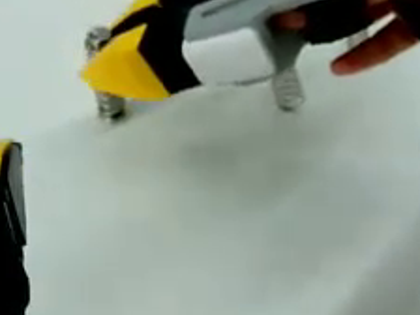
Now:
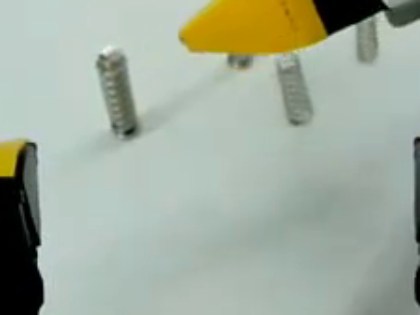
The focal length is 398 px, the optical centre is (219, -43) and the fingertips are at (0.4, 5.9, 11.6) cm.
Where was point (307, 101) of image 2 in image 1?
[298, 88]
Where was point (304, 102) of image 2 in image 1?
[295, 88]
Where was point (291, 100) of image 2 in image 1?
[281, 87]
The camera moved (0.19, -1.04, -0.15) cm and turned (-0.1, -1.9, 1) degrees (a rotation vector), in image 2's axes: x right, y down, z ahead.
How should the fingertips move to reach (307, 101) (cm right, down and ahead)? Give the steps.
Match in image 1: (298, 88)
Lens distortion: too large to triangulate
Depth ≈ 22.4 cm
Right of the camera ≈ 5.3 cm
Down from the camera ≈ 8.7 cm
Offset = (right, down, depth) - fingertips = (5.3, 8.7, 22.4) - (0.4, 5.9, 11.6) = (4.9, 2.8, 10.8) cm
Is that point where the fingertips would close? no
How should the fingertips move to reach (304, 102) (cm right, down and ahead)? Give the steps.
Match in image 1: (295, 88)
Lens distortion: too large to triangulate
Depth ≈ 22.3 cm
Right of the camera ≈ 5.1 cm
Down from the camera ≈ 8.6 cm
Offset = (right, down, depth) - fingertips = (5.1, 8.6, 22.3) - (0.4, 5.9, 11.6) = (4.7, 2.7, 10.7) cm
Is that point where the fingertips would close? no
